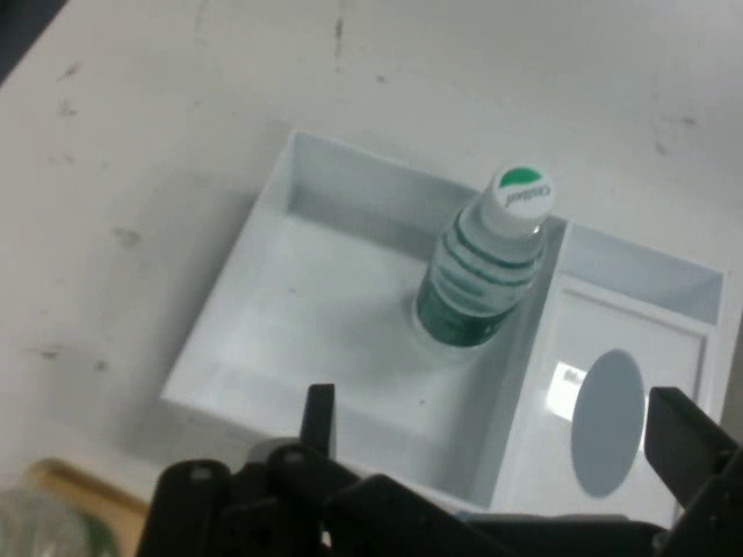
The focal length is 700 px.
Q: Panning which way, right or left, would be sensible if you want the bottle at (483, 267) centred in the shot?
A: right
Q: Someone facing the camera is told to glance toward the cap at (519, 194). With 12 o'clock straight ahead, should they glance nearer 3 o'clock or 9 o'clock?
A: 9 o'clock
Q: If you rescaled a life-size picture of the cap at (519, 194) to the real size of the bottle at (483, 267), would it get smaller?
A: no
